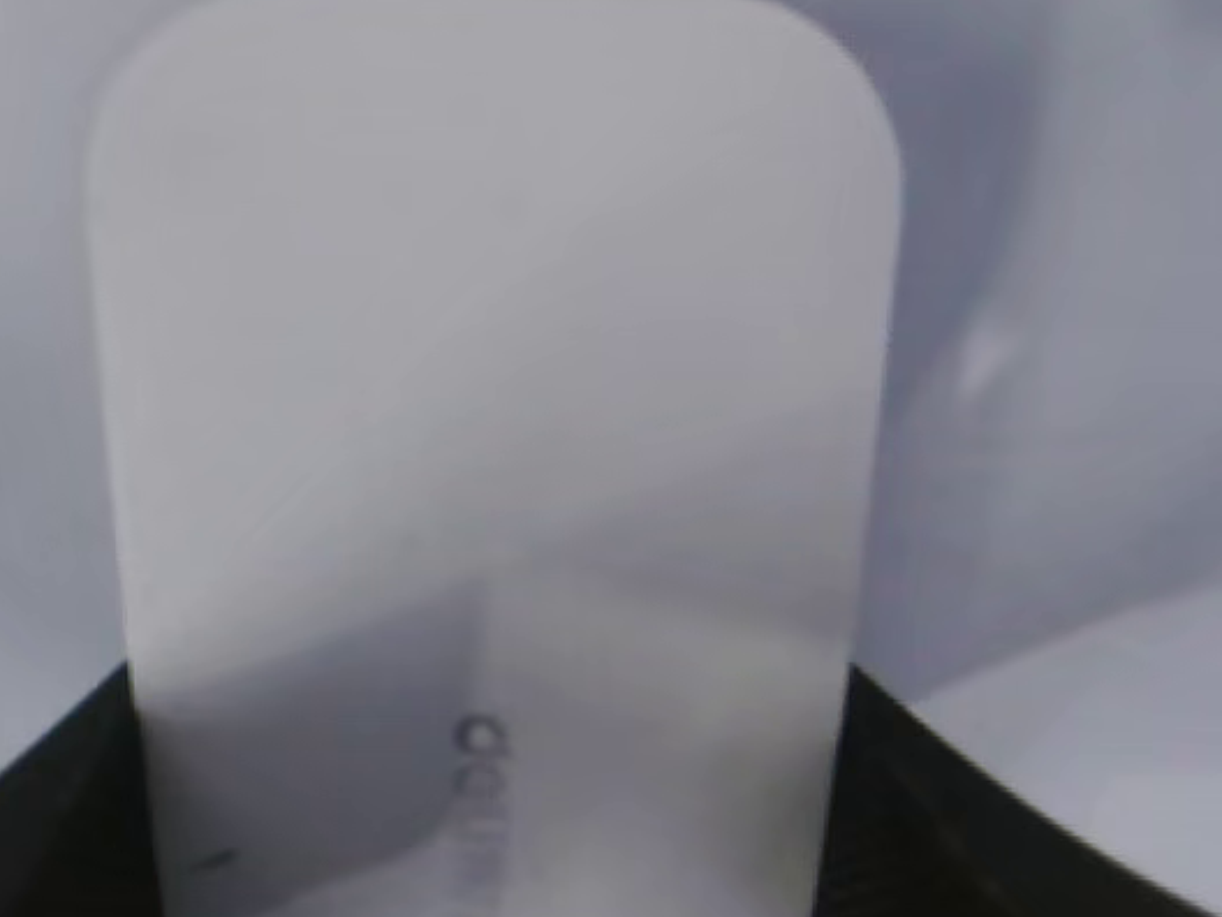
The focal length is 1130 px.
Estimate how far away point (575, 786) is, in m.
0.099
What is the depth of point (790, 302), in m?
0.086
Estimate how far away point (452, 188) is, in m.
0.084
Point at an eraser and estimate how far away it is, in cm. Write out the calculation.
Pixel: (491, 471)
Endpoints: (116, 530), (864, 530)
Apparent span = 864 − 116 = 748 px
Physical span ≈ 6.0 cm
Distance from the camera = focal length × physical span ÷ apparent span = 1130 × 6.0 ÷ 748 = 9.1 cm
